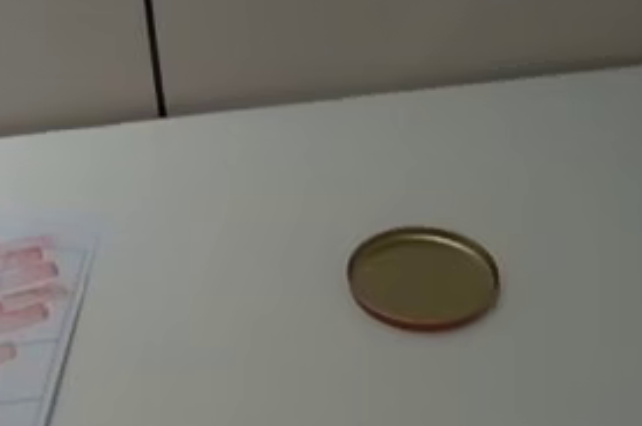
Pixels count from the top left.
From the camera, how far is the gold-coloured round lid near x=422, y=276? 0.401 meters
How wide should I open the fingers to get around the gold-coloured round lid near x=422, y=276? 0.064 meters
